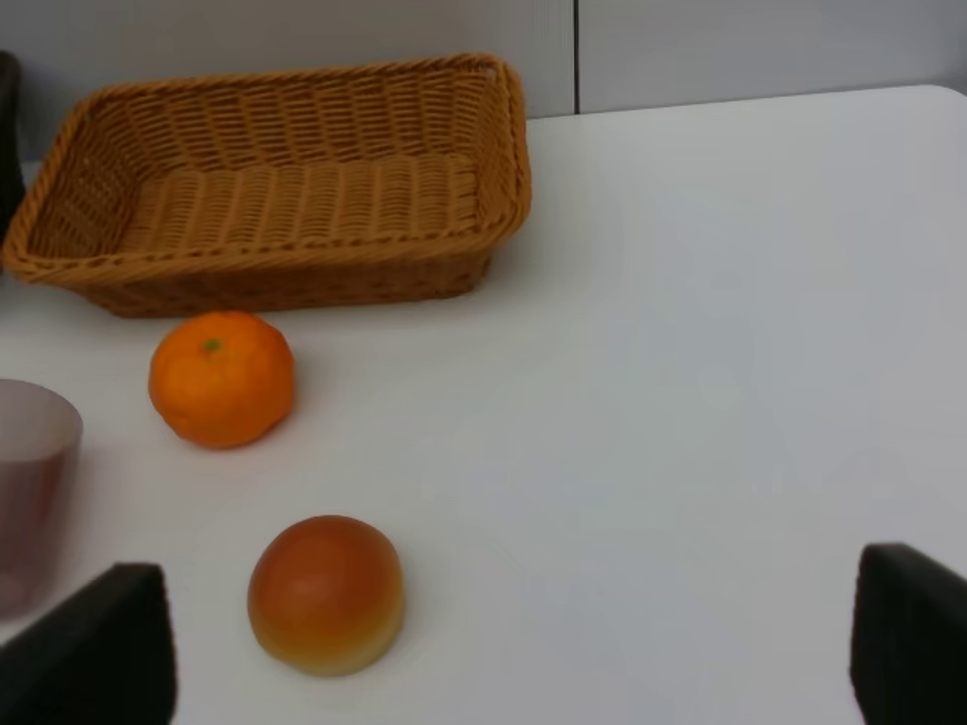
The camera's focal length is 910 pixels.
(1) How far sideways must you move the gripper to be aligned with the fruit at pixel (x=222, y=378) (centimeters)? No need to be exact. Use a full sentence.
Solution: The sideways correction needed to align the end effector with the fruit at pixel (x=222, y=378) is 13 cm left.
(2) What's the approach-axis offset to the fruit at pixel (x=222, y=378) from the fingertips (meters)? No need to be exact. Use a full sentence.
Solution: The forward offset of the fruit at pixel (x=222, y=378) from the gripper's fingertips along the tool axis is 0.30 m.
